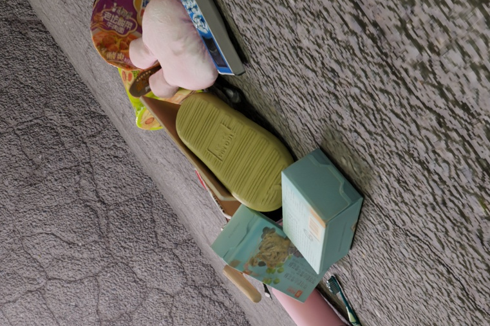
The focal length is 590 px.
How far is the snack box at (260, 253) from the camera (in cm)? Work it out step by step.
Opposite edges: (224, 225), (315, 287)
Real span ≈ 14.9 cm
Apparent span = √((315 − 224)² + (287 − 225)²) = 110 px
Distance = focal length × real span ÷ apparent span = 590 × 14.9 ÷ 110 = 79.9 cm
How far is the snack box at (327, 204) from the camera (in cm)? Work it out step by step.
Opposite edges: (282, 170), (348, 252)
Real span ≈ 11.8 cm
Apparent span = √((348 − 282)² + (252 − 170)²) = 105 px
Distance = focal length × real span ÷ apparent span = 590 × 11.8 ÷ 105 = 66.3 cm
